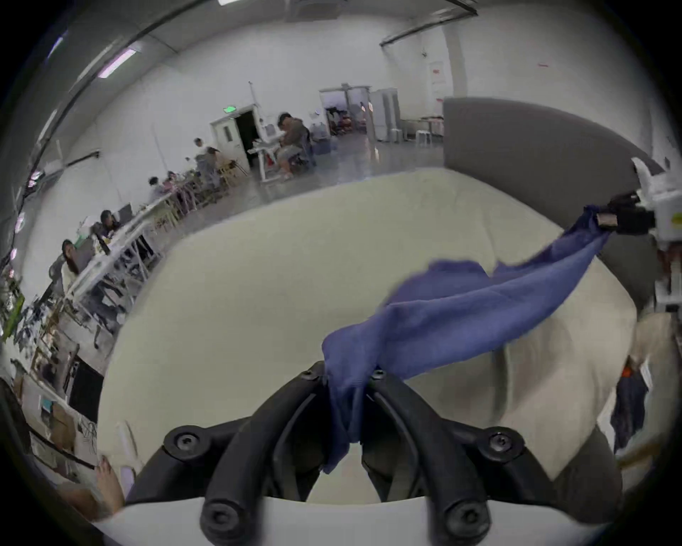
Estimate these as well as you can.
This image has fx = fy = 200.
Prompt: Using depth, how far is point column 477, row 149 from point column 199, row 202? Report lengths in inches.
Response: 198.8 inches

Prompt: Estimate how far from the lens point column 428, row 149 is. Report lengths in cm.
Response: 415.5 centimeters

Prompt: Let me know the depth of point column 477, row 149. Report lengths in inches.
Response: 32.2 inches

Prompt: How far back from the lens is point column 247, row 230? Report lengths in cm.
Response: 89.9 centimeters

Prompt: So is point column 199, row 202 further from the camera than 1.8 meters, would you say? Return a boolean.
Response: true

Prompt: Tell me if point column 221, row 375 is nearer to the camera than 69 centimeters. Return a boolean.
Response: true

